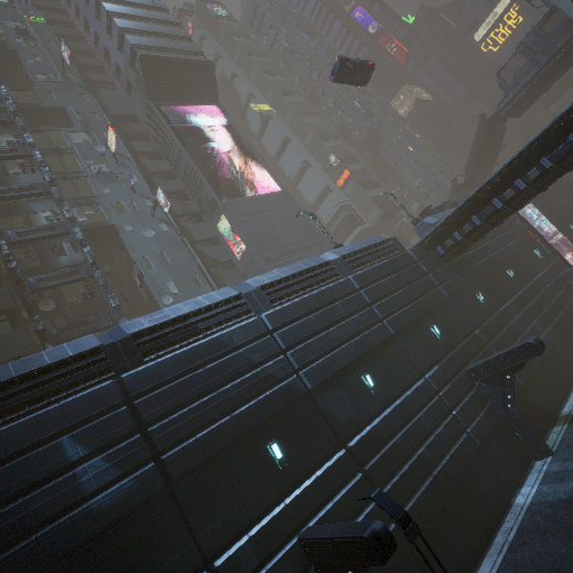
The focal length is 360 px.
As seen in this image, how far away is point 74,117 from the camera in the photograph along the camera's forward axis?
34.1m

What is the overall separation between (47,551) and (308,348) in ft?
33.7

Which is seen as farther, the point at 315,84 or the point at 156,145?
the point at 315,84

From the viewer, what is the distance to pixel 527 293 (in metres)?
26.2

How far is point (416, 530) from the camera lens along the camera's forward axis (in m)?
7.72

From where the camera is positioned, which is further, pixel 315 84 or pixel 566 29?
pixel 315 84

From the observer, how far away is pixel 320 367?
48.2 ft

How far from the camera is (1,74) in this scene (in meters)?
36.6

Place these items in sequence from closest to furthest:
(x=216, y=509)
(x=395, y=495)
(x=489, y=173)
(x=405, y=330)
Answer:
(x=216, y=509) < (x=395, y=495) < (x=405, y=330) < (x=489, y=173)

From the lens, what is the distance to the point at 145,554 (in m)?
9.06

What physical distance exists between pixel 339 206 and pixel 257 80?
30545mm

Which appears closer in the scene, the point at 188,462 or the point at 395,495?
the point at 188,462

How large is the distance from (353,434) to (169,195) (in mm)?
30844

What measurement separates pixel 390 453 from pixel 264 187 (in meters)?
34.2

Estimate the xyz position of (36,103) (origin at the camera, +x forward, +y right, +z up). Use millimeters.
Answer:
(32829, -23564, 17170)

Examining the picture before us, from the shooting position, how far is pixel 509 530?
45.6 feet

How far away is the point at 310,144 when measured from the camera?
63.4 m

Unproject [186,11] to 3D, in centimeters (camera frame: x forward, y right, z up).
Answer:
(7418, -2073, 5642)

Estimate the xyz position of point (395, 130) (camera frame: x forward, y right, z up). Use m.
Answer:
(70.51, 20.45, 29.61)

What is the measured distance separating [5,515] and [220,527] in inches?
216

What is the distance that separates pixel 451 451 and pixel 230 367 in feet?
33.2

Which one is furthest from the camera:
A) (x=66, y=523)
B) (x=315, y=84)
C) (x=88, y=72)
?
(x=315, y=84)

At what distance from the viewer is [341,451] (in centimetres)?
1311
